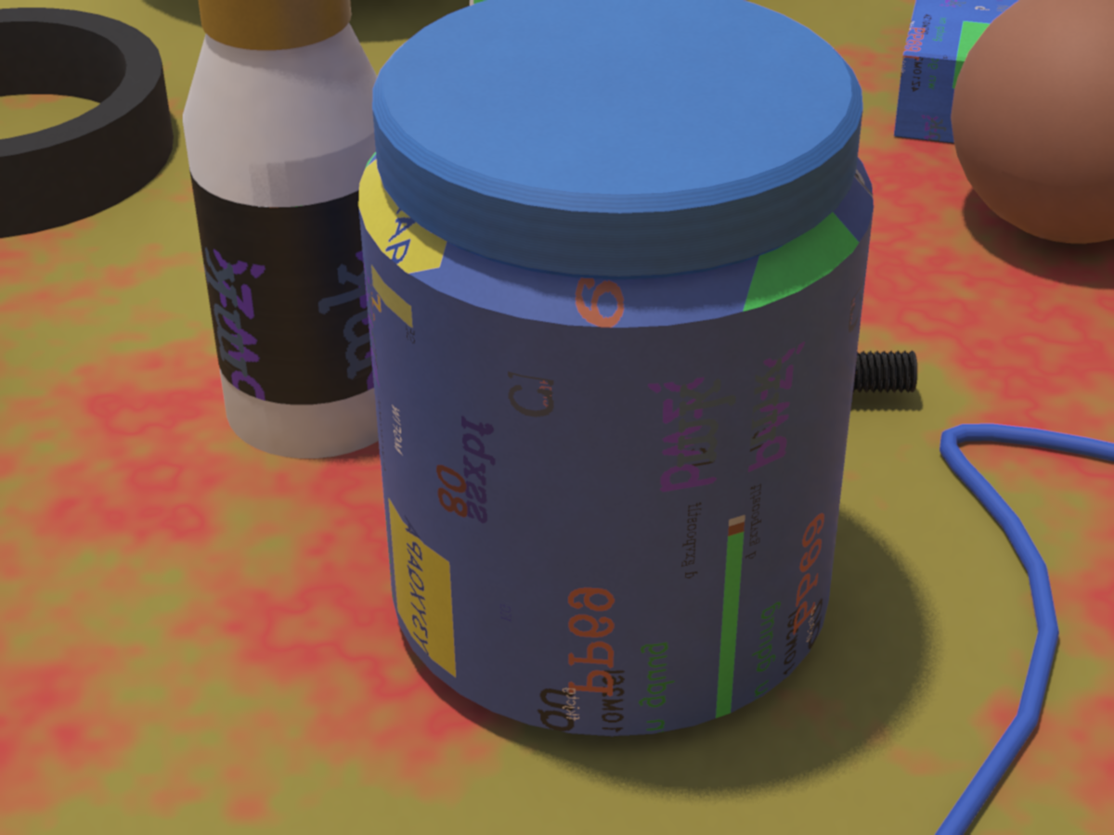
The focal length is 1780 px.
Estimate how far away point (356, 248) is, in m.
0.374
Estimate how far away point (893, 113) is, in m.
0.532
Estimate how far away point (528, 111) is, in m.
0.285
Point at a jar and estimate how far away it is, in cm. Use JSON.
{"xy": [614, 350], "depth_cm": 27.4}
